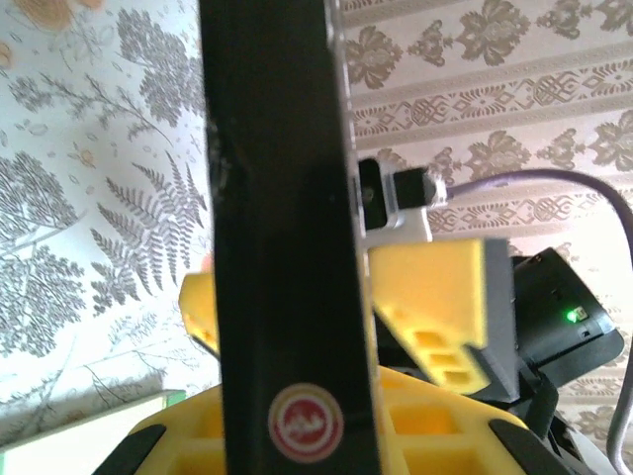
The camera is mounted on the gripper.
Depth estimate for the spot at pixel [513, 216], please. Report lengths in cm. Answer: 47.8 cm from the camera.
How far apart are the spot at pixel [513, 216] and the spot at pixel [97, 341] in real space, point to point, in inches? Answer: 18.1 in or so.
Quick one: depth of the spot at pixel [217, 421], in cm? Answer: 6.9 cm.
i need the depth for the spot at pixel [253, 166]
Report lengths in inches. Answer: It's 1.9 in away.
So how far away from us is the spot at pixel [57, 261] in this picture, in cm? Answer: Roughly 21.6 cm.
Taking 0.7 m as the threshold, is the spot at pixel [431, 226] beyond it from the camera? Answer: no
